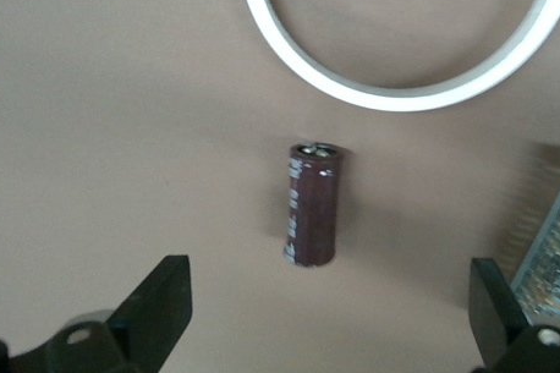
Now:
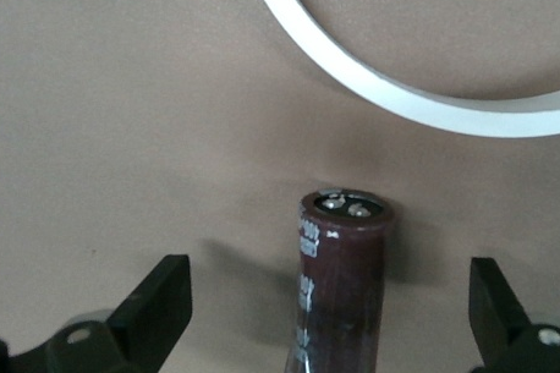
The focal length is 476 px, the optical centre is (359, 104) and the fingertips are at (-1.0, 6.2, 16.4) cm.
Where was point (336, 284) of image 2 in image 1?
[310, 193]
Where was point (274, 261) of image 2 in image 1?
[274, 180]
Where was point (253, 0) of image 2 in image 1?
[259, 31]
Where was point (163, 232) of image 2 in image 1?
[209, 170]
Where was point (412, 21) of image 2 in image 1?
[354, 42]
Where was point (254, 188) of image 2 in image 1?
[262, 141]
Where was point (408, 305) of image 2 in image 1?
[353, 204]
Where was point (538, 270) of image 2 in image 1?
[433, 187]
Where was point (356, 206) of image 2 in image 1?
[321, 151]
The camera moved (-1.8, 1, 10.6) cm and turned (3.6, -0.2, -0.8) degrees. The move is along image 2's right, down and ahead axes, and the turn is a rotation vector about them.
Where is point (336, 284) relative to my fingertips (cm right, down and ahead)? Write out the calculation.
Same point in image 1: (310, 193)
Lens distortion: small
With the camera's turn undone = (310, 193) rotated by (-3.6, 0.2, 0.8) degrees = (310, 224)
Shift in y = 224 - 284 = -60 px
Pixels from centre = 224 - 104 = 120 px
Depth = (focal length * move down - pixels from centre * move ahead) / shift = (476 * 1 - 120 * 10.6) / (-60) = (476 - 1272) / (-60) = -796 / (-60) = 13.3 cm
Right of the camera = (x - centre x) * depth / focal length = (336 - 359) * 13.3 / 476 = -0.6 cm
Down from the camera = (y - centre y) * depth / focal length = (284 - 104) * 13.3 / 476 = 5.0 cm
Offset = (right, down, depth) - fingertips = (-0.6, 5.0, 13.3) - (-1.0, 6.2, 16.4) = (0.4, -1.2, -3.1) cm
Between the fingers? maybe
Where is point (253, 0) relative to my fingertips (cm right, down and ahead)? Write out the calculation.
Same point in image 1: (259, 31)
Lens distortion: small
With the camera's turn undone = (259, 31) rotated by (-3.6, 0.2, 0.8) degrees = (262, 60)
Shift in y = 60 - 0 = 60 px
Pixels from centre = 60 - 104 = -44 px
Depth = (focal length * move down - pixels from centre * move ahead) / shift = (476 * 1 - (-44) * 10.6) / 60 = (476 - (-466.4)) / 60 = 942.4 / 60 = 15.7 cm
Right of the camera = (x - centre x) * depth / focal length = (253 - 359) * 15.7 / 476 = -3.5 cm
Down from the camera = (y - centre y) * depth / focal length = (0 - 104) * 15.7 / 476 = -3.4 cm
Offset = (right, down, depth) - fingertips = (-3.5, -3.4, 15.7) - (-1.0, 6.2, 16.4) = (-2.5, -9.6, -0.7) cm
Between the fingers? no
